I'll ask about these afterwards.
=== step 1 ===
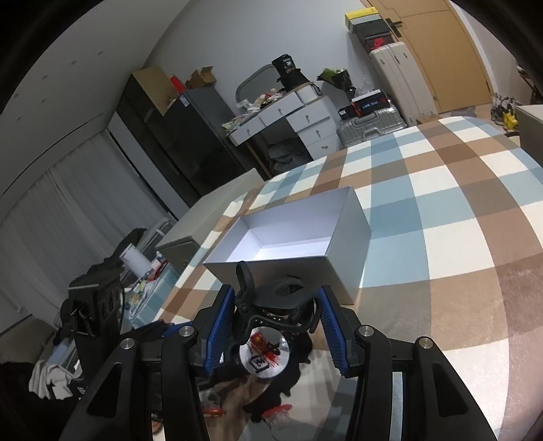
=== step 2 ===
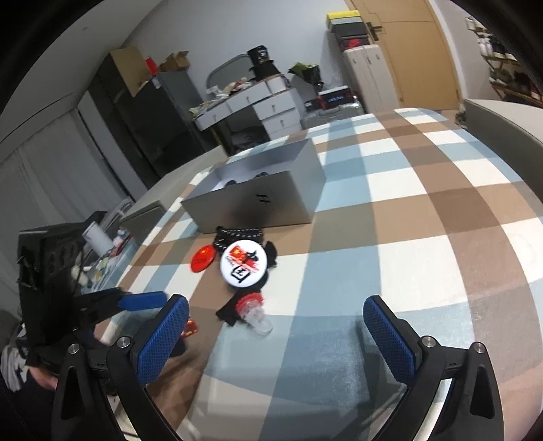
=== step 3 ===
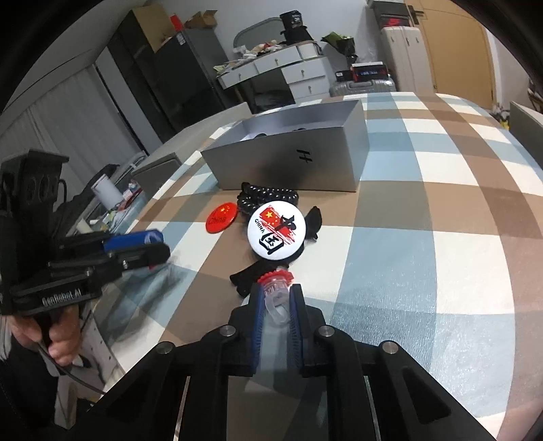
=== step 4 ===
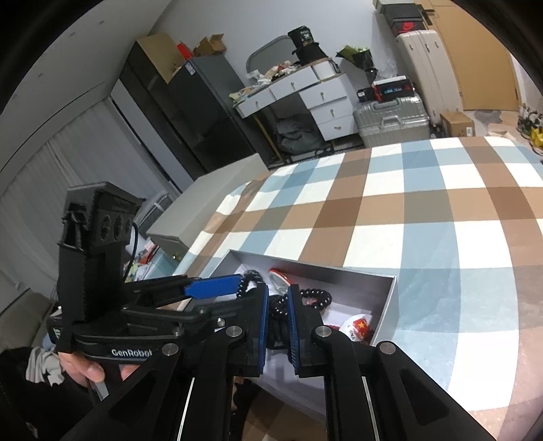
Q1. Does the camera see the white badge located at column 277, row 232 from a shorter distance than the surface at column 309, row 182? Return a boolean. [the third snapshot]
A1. True

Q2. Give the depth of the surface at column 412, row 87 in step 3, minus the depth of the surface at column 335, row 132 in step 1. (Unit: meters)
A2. -0.51 m.

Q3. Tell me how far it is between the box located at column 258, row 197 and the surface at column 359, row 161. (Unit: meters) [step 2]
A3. 0.17 m.

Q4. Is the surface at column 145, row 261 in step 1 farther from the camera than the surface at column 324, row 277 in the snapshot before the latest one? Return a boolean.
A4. True

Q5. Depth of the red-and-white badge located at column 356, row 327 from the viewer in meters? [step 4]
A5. 0.14 m.

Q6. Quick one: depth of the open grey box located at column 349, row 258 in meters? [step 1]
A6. 0.16 m.

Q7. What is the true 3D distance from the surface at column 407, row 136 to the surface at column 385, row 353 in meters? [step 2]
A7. 0.35 m.

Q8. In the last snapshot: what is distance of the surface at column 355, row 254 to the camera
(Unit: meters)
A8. 0.22 m.

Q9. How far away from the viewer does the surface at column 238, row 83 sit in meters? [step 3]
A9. 1.54 m.

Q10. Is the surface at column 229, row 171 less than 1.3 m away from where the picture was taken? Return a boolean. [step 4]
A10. True

